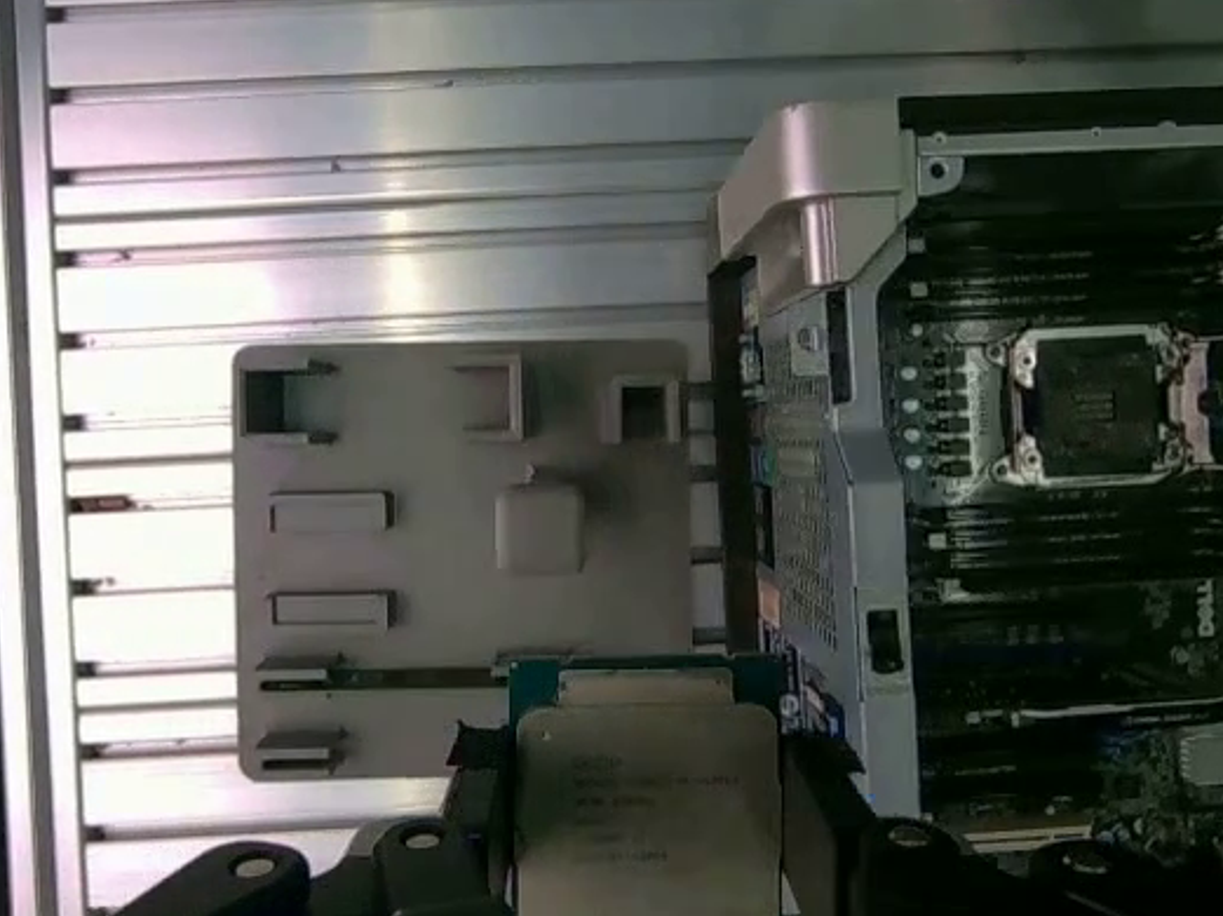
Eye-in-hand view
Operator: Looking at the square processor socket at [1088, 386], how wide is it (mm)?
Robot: about 77 millimetres
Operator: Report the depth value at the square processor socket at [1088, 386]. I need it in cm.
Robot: about 44 centimetres
